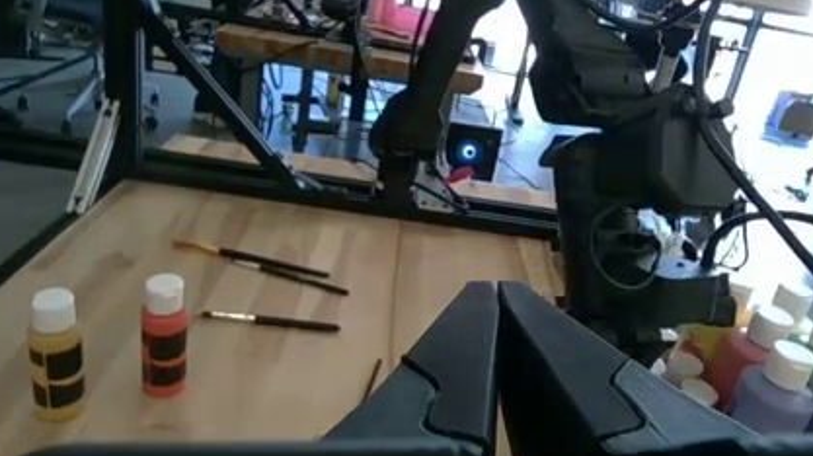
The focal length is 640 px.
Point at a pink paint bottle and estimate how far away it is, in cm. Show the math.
Position in the image: (743, 349)
Edges: (714, 387), (779, 310)
Size in pixels = sqrt((779 - 714)^2 + (387 - 310)^2) = 101 px
Real size: about 7.6 cm
Distance from the camera = focal length * real size / size in pixels = 640 * 7.6 / 101 = 48.2 cm
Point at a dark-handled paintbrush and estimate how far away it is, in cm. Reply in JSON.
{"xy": [270, 320], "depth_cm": 61.5}
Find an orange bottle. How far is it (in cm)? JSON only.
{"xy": [166, 320], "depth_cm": 47.4}
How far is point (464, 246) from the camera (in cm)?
83.8
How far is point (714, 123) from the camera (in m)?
0.38
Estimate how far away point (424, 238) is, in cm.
83.5
